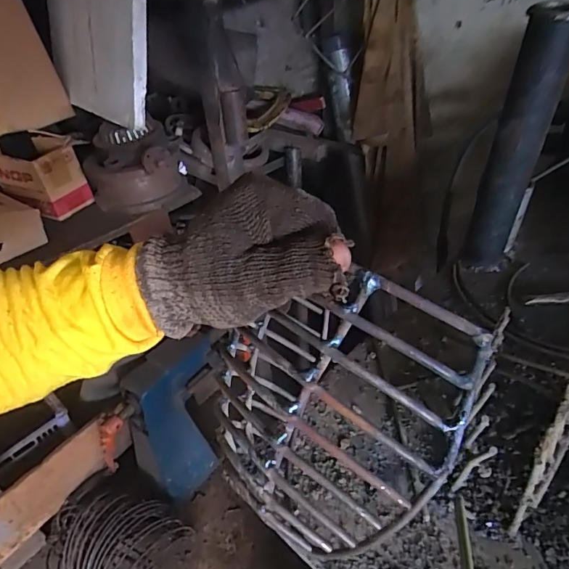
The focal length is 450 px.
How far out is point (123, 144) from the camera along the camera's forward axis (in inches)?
39.65

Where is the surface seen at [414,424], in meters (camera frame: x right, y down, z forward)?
(0.120, 0.130, 0.419)

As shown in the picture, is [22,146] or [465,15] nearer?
[465,15]

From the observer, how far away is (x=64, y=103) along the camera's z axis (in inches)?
47.45

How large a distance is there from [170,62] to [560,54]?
1068 mm

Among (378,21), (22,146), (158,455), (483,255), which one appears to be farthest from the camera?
(158,455)

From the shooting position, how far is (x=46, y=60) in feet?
3.809

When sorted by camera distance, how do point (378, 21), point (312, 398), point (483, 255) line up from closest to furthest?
point (312, 398), point (483, 255), point (378, 21)

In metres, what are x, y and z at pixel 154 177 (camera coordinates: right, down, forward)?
(-0.293, -0.240, 1.013)

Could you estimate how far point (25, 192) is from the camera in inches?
41.90

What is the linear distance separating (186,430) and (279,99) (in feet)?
3.122

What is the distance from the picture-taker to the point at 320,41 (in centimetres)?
105.6

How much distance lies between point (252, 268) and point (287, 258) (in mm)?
19

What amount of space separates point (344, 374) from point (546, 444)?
0.201 metres

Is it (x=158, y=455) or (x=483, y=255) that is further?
(x=158, y=455)

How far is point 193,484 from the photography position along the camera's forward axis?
4.276 ft

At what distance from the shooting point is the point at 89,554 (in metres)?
1.089

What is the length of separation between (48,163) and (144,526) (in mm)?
895

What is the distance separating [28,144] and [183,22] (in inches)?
19.17

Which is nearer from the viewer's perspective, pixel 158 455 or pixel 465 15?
pixel 465 15

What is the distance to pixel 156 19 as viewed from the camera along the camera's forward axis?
116.7 cm

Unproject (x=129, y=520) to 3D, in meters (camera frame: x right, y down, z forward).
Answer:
(-0.389, 0.592, 1.133)

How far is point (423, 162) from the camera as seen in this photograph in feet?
3.328
